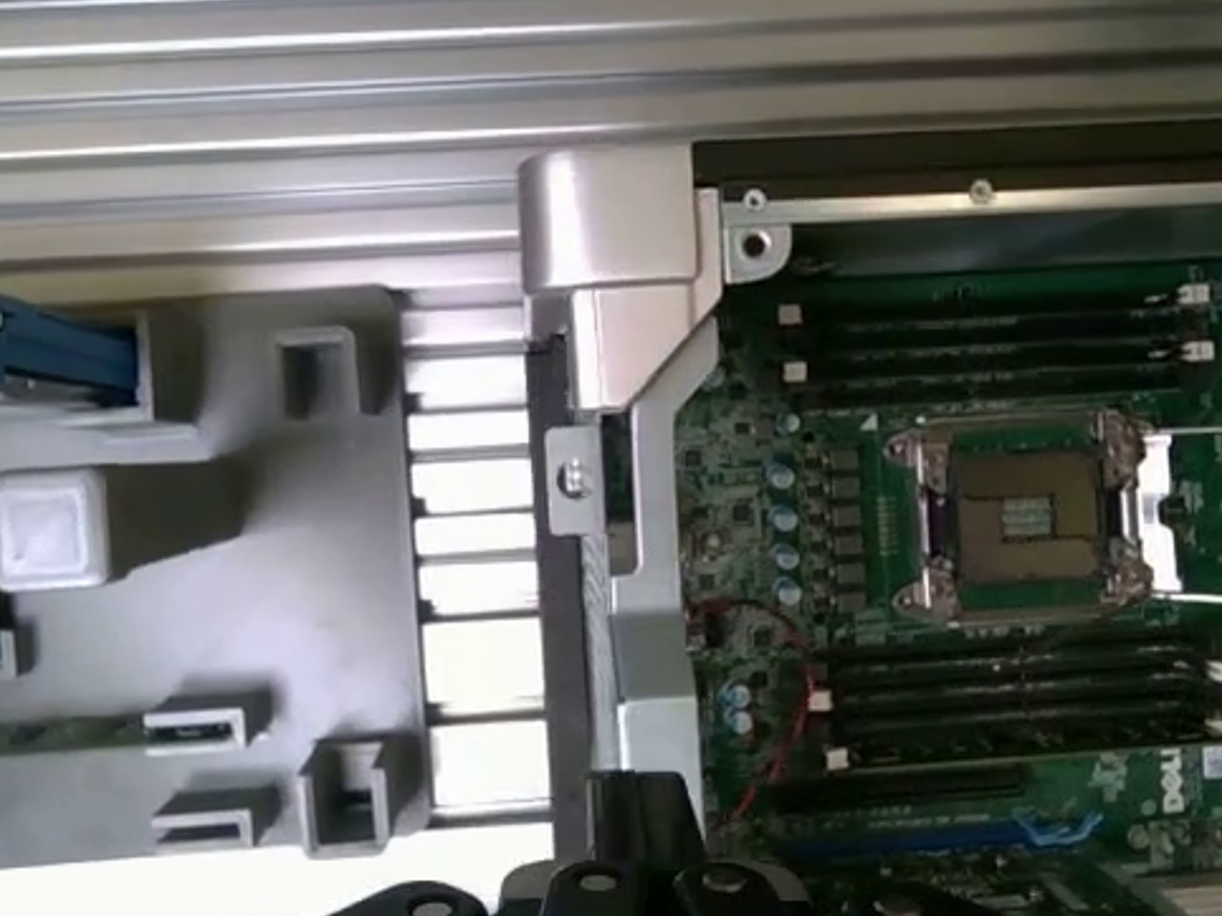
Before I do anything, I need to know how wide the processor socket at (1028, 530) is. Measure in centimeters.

approx. 8.0cm

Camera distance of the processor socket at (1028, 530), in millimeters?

approx. 368mm

